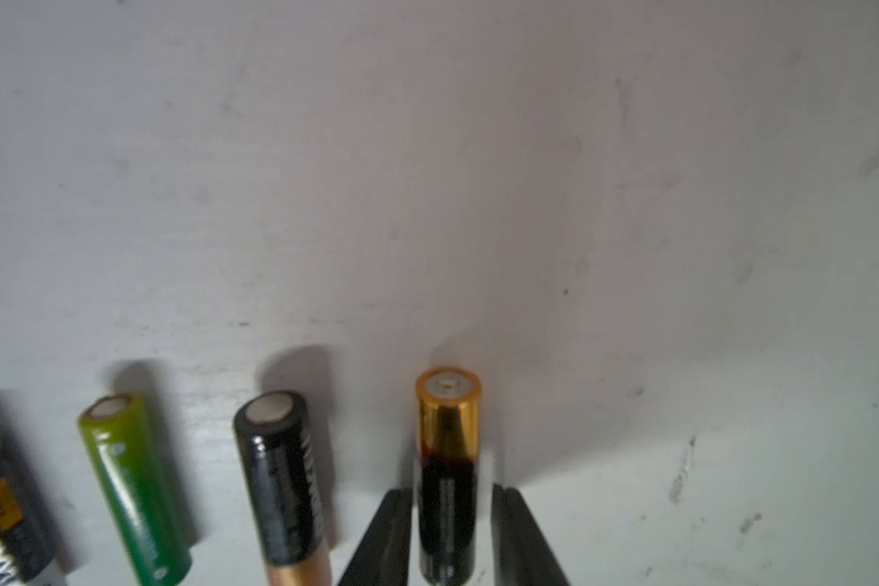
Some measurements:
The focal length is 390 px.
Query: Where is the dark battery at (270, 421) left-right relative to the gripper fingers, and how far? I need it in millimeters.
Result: 34 millimeters left
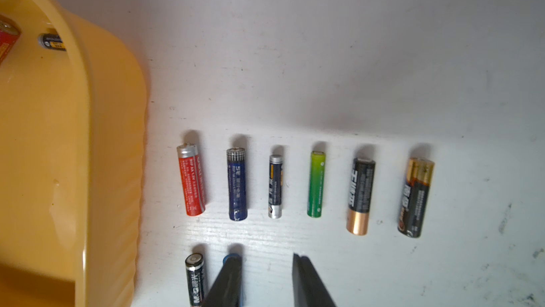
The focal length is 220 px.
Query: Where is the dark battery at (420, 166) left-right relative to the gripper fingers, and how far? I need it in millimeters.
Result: 99 millimeters right
